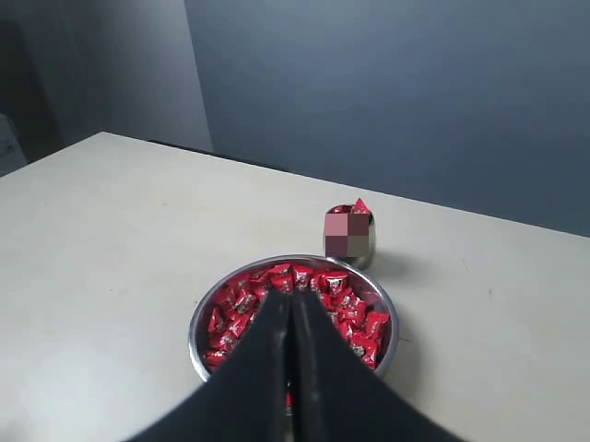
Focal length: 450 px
- Guess how far the point at x=448, y=232 is from the lens.
- It's 69 centimeters away.
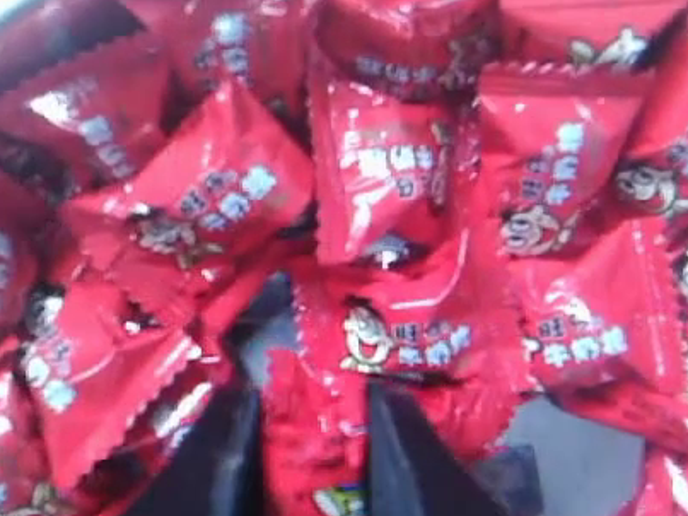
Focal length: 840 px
- Guess how far the point at x=48, y=422 is from the lens.
- It's 13 centimeters away.
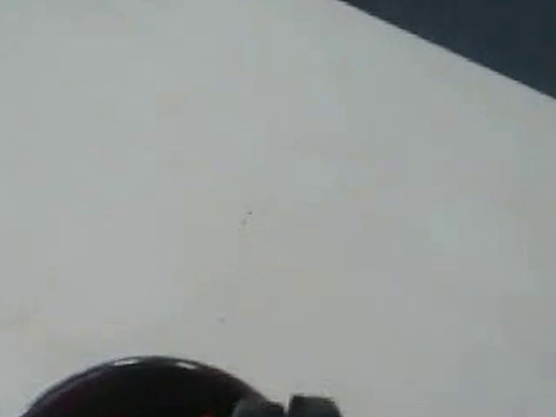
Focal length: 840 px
- Guess how far the point at x=95, y=59 is from the lens.
- It's 30 centimeters away.
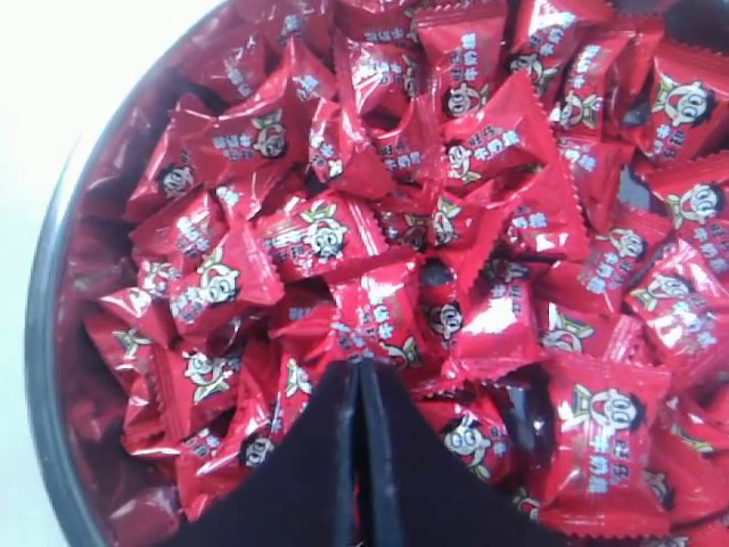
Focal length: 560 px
- Guess how far the point at x=703, y=386 is from the lens.
- It's 15 centimeters away.
